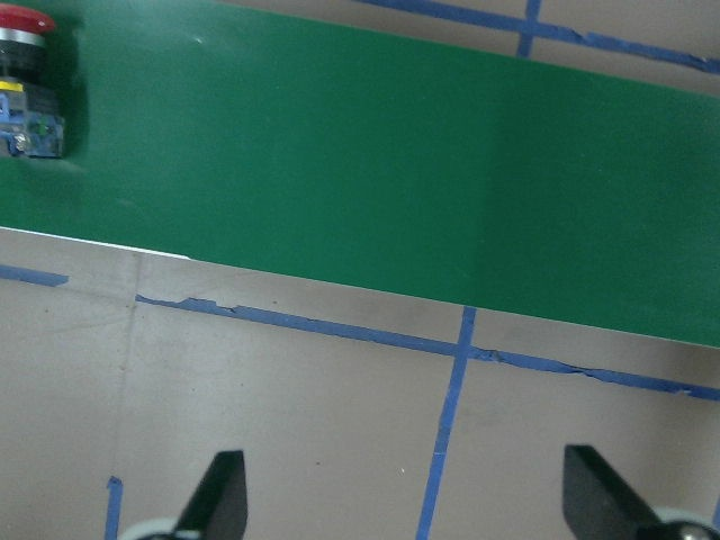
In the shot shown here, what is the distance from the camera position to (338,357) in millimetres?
404

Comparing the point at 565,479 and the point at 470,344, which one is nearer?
the point at 565,479

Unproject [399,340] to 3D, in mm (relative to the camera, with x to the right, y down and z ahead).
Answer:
(29, 54, 403)

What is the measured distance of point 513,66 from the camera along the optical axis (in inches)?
12.06

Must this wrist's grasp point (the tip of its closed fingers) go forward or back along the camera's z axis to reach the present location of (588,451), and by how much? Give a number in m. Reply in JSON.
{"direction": "back", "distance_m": 0.022}

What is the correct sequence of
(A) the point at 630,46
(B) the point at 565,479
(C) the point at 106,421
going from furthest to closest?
(C) the point at 106,421 → (A) the point at 630,46 → (B) the point at 565,479

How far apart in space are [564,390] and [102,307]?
0.361 m

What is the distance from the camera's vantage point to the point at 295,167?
0.312 meters

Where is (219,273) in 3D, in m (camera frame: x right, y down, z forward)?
(-0.107, 0.003, 0.392)

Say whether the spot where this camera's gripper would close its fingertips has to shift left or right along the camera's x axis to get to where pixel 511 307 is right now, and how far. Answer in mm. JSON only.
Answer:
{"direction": "right", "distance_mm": 81}

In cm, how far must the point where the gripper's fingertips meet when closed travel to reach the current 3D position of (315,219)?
18.4

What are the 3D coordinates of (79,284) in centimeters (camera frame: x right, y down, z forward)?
(-21.2, 1.0, 39.1)

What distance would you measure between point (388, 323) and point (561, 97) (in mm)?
196

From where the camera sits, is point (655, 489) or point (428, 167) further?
point (655, 489)

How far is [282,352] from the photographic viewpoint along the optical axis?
1.319 ft

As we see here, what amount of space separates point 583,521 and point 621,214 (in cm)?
23.4

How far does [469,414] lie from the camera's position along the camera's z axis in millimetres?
412

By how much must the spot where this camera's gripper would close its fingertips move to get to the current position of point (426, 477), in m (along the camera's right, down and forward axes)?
(0.040, 0.108, 0.258)

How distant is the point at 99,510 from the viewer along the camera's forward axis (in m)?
0.417

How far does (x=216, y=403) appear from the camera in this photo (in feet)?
1.334

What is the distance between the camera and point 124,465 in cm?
41.2

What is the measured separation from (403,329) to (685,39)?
293 mm

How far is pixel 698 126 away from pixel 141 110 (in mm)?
331

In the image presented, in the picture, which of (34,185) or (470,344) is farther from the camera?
(470,344)

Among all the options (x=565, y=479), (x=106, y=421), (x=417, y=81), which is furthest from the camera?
(x=106, y=421)

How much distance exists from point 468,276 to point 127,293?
25.2cm

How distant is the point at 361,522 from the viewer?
0.423 metres
